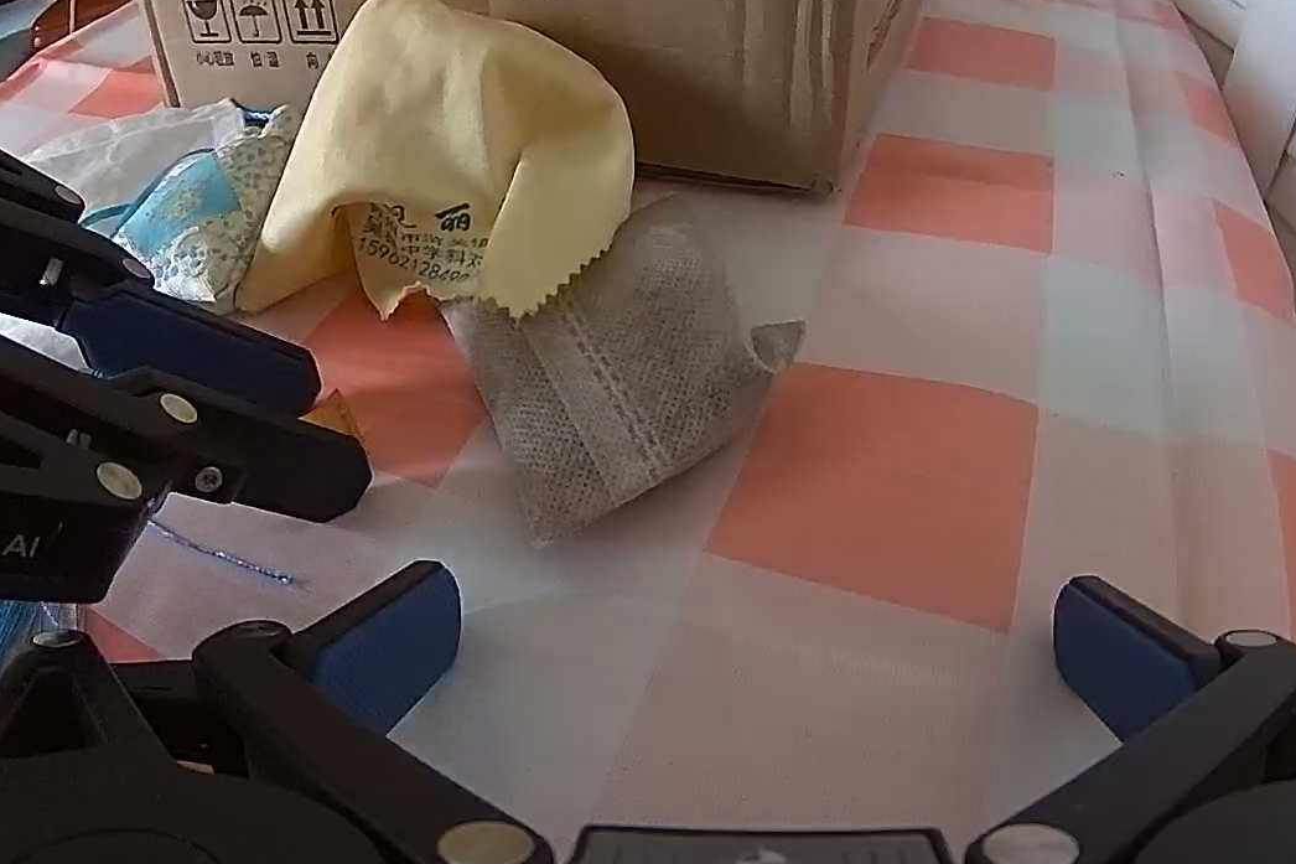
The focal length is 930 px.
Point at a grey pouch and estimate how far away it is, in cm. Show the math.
Position in the image: (637, 373)
Edge pixels: (497, 431), (734, 300)
Size in pixels = √((734 - 497)² + (431 - 300)²) = 271 px
Actual size ≈ 5.2 cm
Depth = focal length · actual size / size in pixels = 930 · 5.2 / 271 = 17.8 cm
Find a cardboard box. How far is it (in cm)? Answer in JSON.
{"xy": [746, 39], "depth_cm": 22.0}
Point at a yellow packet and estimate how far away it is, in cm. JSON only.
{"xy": [465, 155], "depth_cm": 19.5}
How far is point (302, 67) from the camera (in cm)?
25.7
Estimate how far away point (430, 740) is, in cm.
13.0
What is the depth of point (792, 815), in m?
0.124
